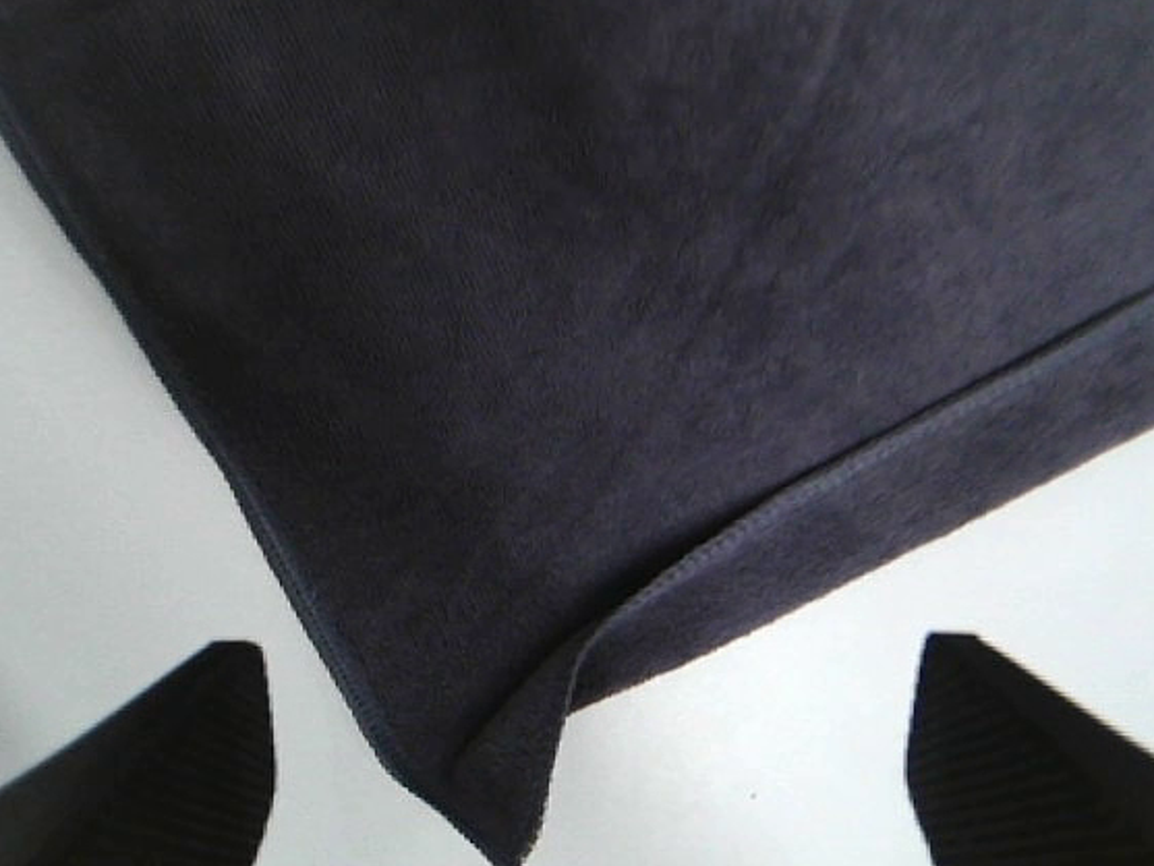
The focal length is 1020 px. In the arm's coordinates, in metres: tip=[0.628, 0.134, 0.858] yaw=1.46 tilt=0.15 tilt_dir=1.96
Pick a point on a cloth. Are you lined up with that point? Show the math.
Cloth: at (616, 363)
Where the gripper would land: (513, 426)
Error right in the image ≈ 0.024 m
Error up in the image ≈ 0.015 m
Image right, in the arm's axes = (cos(yaw), sin(yaw)) = (cos(1.46), sin(1.46)) = (0.111, 0.994)
Image up, in the arm's axes = (-sin(yaw), cos(yaw)) = (-0.994, 0.111)
Move = error right * image right + error up * image up = 0.024 * (0.111, 0.994) + 0.015 * (-0.994, 0.111) = (-0.012, 0.026) m
Goal = tip + move = (0.628, 0.134) + (-0.012, 0.026) = (0.616, 0.160) m
Length of the move = sqrt((-0.012)^2 + 0.026^2) = 0.029 m
Lined up (within 0.02 m)? 0.029 >= 0.02, so no
